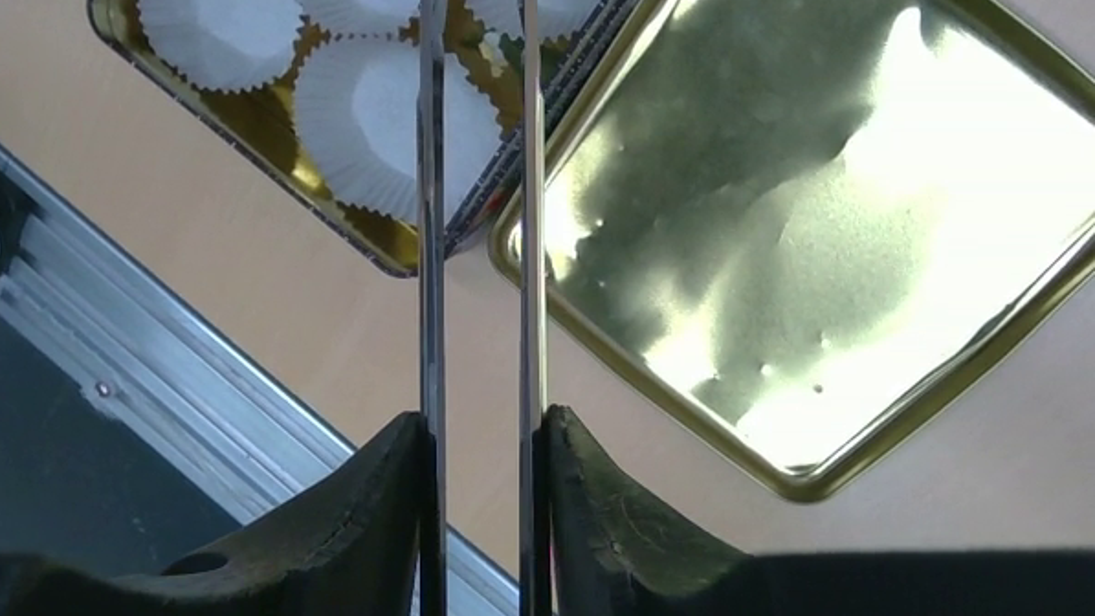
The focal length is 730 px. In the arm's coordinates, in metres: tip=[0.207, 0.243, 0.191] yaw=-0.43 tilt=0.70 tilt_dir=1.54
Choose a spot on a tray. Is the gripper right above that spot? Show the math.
Tray: pixel (820, 193)
Where the gripper would land: (621, 289)
Offset right in the picture ≈ 0.072 m
Offset up in the picture ≈ 0.039 m
Picture right, in the arm's axes = (cos(yaw), sin(yaw)) = (cos(-0.43), sin(-0.43)) = (0.909, -0.417)
Picture up, in the arm's axes = (-sin(yaw), cos(yaw)) = (0.417, 0.909)
Move = offset right × picture right + offset up × picture up = 0.072 × (0.909, -0.417) + 0.039 × (0.417, 0.909) = (0.082, 0.005) m
Goal = tip + move = (0.207, 0.243) + (0.082, 0.005) = (0.289, 0.248) m
Length of the move = √(0.082² + 0.005²) = 0.082 m
Lined up (within 0.02 m)? 0.082 ≥ 0.02, so no
